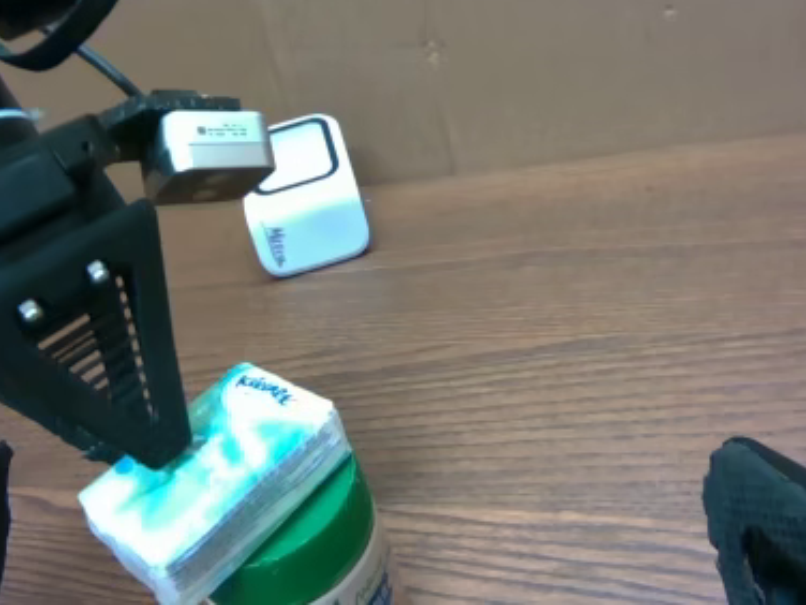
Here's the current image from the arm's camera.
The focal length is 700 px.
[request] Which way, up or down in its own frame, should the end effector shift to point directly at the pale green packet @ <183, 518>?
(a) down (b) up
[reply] a
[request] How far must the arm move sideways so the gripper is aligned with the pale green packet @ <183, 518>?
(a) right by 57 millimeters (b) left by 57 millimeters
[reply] b
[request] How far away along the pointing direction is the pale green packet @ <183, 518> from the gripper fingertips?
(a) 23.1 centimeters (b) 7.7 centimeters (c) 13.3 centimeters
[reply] b
